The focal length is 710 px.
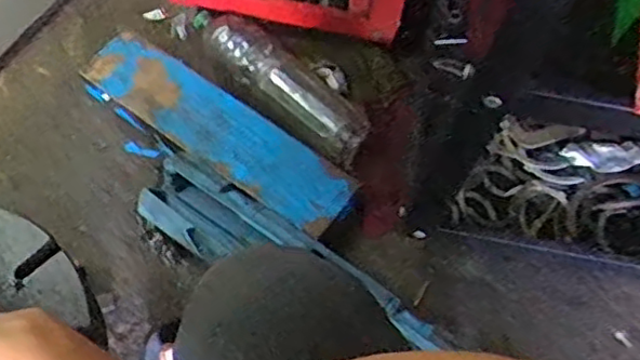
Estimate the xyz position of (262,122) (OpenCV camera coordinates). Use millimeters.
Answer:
(-82, -80, 985)

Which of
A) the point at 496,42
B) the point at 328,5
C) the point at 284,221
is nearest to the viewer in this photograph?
the point at 496,42

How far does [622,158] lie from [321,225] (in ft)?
1.396

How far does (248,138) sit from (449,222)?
0.288m

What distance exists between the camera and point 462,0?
1.083 metres

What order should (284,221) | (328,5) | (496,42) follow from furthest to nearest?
(328,5)
(284,221)
(496,42)

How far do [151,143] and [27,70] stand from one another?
22.7cm

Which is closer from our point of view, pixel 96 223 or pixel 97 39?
pixel 96 223

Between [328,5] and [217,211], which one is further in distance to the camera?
[328,5]

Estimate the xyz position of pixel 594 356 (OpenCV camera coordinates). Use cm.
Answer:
(37.5, 24.4, 102.1)

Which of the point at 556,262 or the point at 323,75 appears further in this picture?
the point at 323,75

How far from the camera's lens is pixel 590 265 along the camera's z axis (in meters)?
0.943

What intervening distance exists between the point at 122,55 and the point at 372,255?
0.454 meters

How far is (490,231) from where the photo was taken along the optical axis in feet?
3.098

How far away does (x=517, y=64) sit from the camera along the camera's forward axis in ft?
2.586

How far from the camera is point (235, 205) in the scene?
2.934ft

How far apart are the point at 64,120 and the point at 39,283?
40.6 cm

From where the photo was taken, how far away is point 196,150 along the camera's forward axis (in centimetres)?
96.0

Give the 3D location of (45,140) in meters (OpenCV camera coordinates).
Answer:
(-0.396, -0.058, 0.989)

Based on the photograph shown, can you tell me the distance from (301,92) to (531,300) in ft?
1.375

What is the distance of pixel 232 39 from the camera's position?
1.012m

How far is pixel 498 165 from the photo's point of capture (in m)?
0.989

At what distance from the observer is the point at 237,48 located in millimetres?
1010
